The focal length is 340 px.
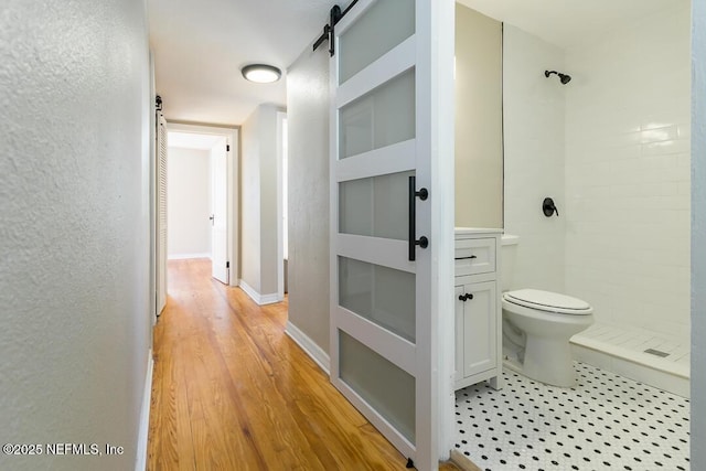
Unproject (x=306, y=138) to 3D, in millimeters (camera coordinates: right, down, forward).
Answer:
(-355, -736, 2547)

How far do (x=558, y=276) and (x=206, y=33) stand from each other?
11.2 feet

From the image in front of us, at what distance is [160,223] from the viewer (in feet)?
11.8

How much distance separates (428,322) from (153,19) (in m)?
2.44

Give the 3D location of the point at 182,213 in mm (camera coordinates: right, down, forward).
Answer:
(-3702, -479, 7297)

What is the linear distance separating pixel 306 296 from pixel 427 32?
190 cm

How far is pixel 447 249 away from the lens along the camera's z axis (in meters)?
1.42

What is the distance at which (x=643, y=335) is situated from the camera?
101 inches

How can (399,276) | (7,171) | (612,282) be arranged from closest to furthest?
(7,171) → (399,276) → (612,282)

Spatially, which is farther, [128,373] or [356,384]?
[356,384]

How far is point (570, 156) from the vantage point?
9.95 ft

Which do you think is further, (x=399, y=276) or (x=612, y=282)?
(x=612, y=282)

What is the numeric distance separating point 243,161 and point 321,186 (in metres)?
2.62

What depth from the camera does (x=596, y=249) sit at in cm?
289

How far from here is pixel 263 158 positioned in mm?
3812

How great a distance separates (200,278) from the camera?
17.3 feet

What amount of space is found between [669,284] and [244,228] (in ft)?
14.2

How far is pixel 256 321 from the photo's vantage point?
321 cm

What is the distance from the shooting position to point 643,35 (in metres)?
2.63

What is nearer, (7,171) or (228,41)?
(7,171)

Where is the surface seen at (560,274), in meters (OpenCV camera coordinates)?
(1.87, 0.35, 3.03)

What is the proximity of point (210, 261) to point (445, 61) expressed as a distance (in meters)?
6.64

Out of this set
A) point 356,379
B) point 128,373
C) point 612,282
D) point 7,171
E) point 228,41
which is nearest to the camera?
point 7,171
